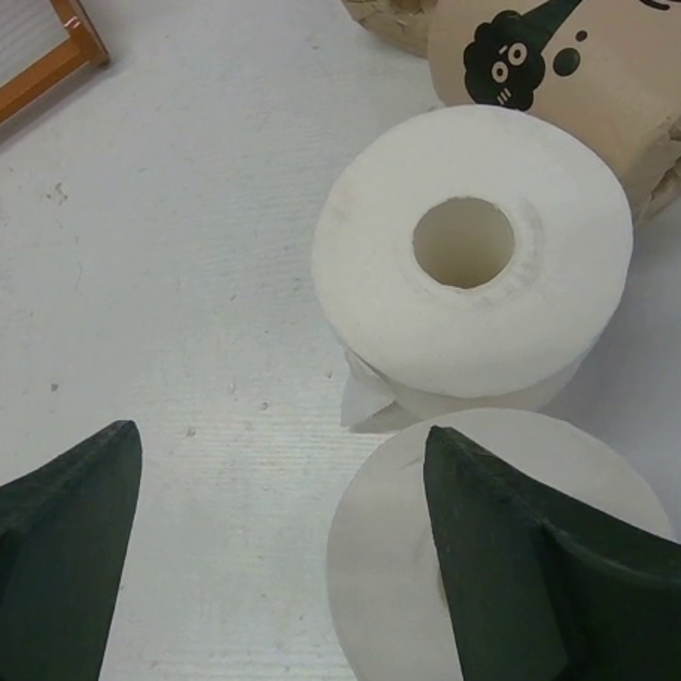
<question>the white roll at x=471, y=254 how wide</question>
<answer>10.9 cm wide.</answer>
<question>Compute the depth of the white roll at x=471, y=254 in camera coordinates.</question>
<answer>Around 24.5 cm.</answer>
